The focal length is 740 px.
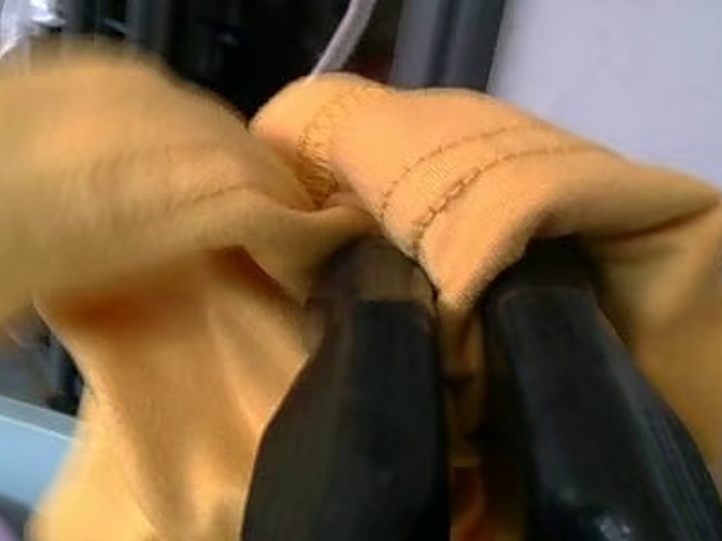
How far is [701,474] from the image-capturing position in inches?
2.38

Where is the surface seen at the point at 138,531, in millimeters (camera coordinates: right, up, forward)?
(-30, -35, 105)

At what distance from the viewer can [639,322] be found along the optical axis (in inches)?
3.39

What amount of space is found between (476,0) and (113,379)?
2.243 ft

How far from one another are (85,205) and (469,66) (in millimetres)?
693

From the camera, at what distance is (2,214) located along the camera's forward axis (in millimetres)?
85

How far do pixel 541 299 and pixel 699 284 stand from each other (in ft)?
0.104

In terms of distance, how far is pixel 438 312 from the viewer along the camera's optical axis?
0.072m

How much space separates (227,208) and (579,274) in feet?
0.132

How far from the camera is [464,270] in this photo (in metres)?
0.071

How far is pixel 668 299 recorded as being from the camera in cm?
8.6

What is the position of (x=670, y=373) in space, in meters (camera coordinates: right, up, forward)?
(0.040, -0.013, 0.093)

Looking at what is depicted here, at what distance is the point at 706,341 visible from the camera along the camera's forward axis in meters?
0.095

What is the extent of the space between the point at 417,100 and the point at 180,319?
0.043m

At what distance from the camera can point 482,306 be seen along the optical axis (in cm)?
7.2

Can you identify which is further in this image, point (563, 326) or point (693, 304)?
point (693, 304)

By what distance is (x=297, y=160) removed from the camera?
10.1 centimetres

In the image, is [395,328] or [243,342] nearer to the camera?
[395,328]

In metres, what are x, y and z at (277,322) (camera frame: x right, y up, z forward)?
(-0.011, -0.007, 0.097)
